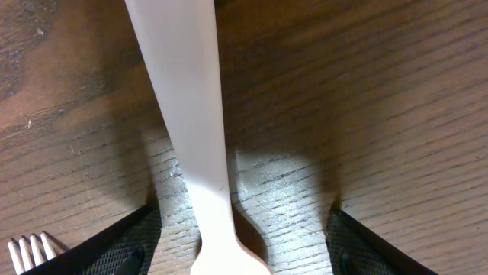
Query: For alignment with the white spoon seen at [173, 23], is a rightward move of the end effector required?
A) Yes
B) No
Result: B) No
